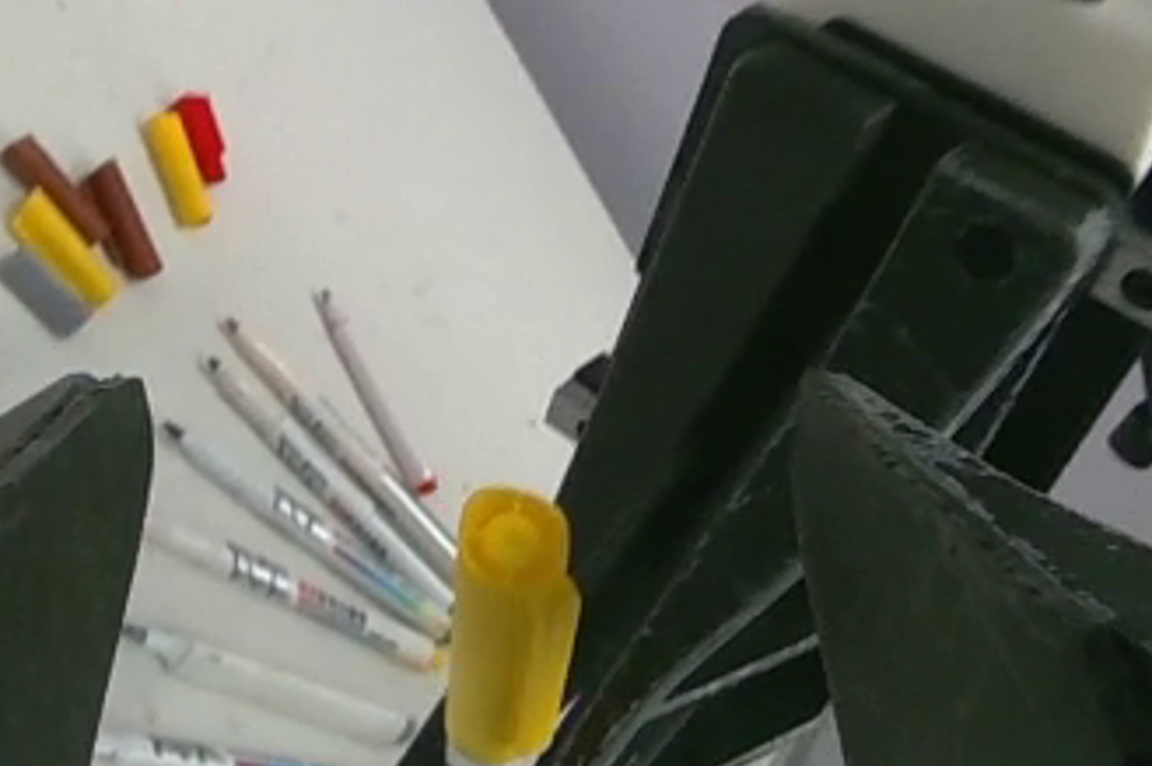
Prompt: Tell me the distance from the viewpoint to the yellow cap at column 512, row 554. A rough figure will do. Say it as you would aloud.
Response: Six inches.

